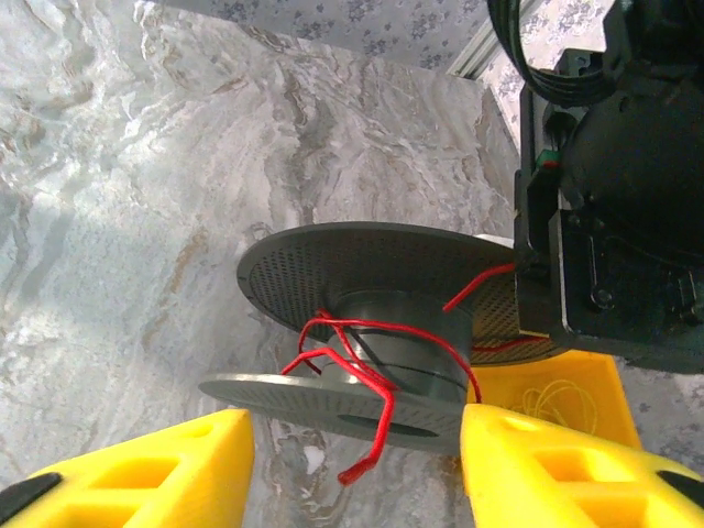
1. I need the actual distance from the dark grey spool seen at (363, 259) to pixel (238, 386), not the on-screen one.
7.8 cm.
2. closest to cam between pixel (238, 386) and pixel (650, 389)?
Pixel (238, 386).
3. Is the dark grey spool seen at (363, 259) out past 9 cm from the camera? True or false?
True.
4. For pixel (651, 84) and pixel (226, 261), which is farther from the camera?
Pixel (226, 261).
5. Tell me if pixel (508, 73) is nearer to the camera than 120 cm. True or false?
True.
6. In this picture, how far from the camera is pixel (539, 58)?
66.1 cm.
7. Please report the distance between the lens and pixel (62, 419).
29.9 cm.
